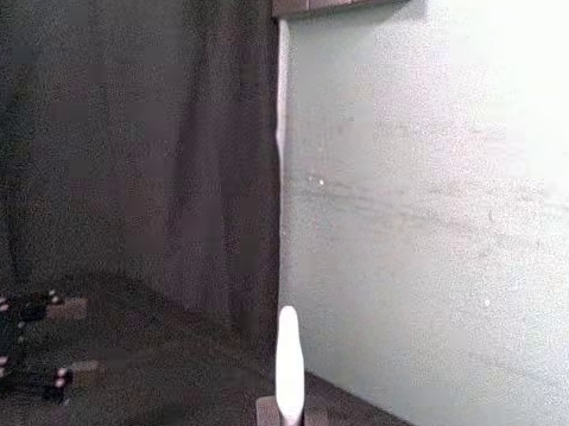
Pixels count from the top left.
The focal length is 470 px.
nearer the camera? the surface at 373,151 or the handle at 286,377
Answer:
The handle at 286,377, by the look of it.
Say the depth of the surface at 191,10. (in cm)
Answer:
About 82.0 centimeters.
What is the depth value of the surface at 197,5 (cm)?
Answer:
Approximately 82.5 centimeters.
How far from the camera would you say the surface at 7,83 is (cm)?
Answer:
Estimated at 70.5 centimeters.
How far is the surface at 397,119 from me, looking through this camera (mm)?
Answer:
Roughly 764 millimeters.
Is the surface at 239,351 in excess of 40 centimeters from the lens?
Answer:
yep
